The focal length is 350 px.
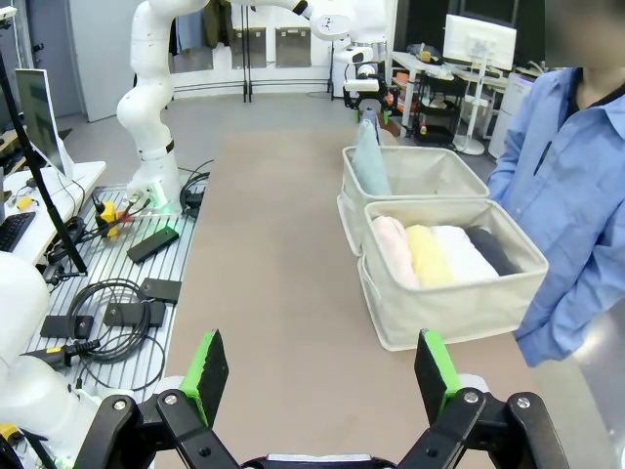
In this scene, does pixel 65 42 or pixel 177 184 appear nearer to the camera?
pixel 177 184

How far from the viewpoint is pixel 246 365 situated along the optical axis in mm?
519

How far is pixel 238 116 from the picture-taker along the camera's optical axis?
352.0 centimetres

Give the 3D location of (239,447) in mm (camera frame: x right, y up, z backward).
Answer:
(-100, -277, -417)

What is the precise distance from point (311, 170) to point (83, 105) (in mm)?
4432

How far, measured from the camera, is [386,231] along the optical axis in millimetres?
607

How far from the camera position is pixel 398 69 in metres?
3.438

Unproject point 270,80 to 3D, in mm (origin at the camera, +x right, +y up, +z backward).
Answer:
(-526, 2021, -4076)

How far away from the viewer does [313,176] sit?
0.948 meters

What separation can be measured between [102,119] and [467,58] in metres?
4.272

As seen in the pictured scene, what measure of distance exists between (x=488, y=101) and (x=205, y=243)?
319.4 centimetres

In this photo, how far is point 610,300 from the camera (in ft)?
1.722

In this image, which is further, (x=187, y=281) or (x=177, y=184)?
(x=177, y=184)

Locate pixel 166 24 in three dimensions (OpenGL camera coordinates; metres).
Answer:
(-0.371, 0.551, -0.721)

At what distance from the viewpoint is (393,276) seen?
47.8cm

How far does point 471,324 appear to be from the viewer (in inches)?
20.80

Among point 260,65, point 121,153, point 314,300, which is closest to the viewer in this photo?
point 314,300

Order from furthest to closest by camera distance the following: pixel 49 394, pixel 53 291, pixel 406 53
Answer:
pixel 406 53 → pixel 53 291 → pixel 49 394

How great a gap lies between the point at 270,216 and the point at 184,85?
3.961m

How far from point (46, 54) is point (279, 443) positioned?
5.226 metres

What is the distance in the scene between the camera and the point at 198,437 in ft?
0.257

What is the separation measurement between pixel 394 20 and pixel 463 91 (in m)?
1.458

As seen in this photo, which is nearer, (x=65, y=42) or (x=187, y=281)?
(x=187, y=281)
